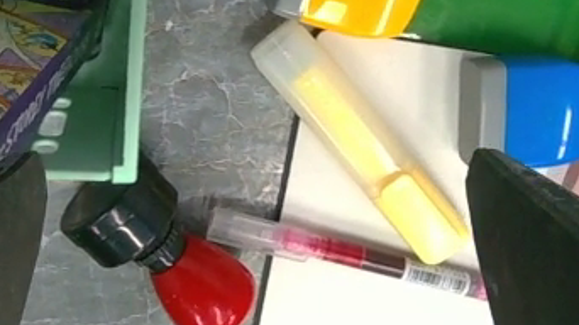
Q: If the image is cropped to the columns between its left edge and the blue eraser seen at (530, 97)'s center, is the pink pen seen at (246, 232)'s center inside the crop?
A: Yes.
Q: Which side of the pink pen seen at (246, 232), right or left, should a spoon go if it must sit between the pink pen seen at (246, 232) and the blue eraser seen at (530, 97) in the picture?
A: Right.
Q: If a gradient fades the image to black at its top edge, which of the pink pen seen at (246, 232) or the blue eraser seen at (530, 97) would be dimmed more?
A: The blue eraser.
